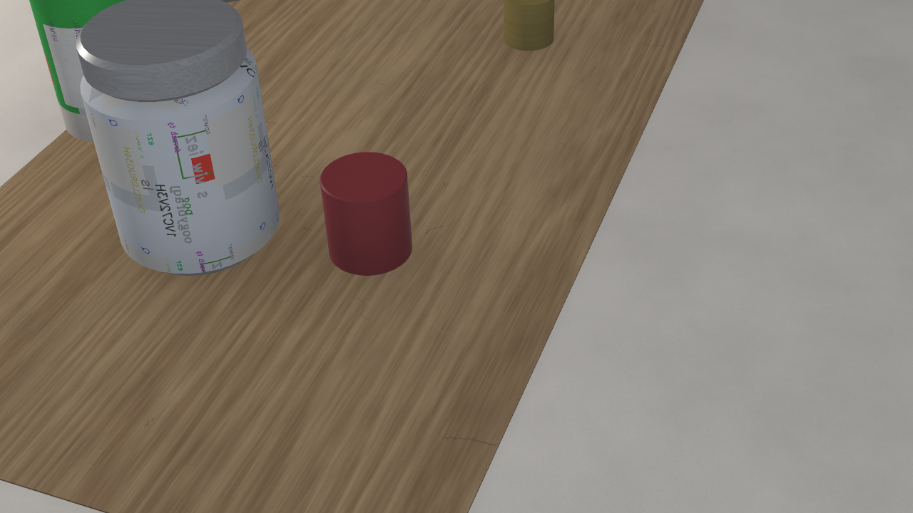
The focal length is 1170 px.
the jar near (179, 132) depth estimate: 16.5 inches
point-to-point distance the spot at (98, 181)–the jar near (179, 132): 4.7 inches
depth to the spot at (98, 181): 20.6 inches
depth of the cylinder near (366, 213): 17.5 inches
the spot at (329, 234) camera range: 18.2 inches
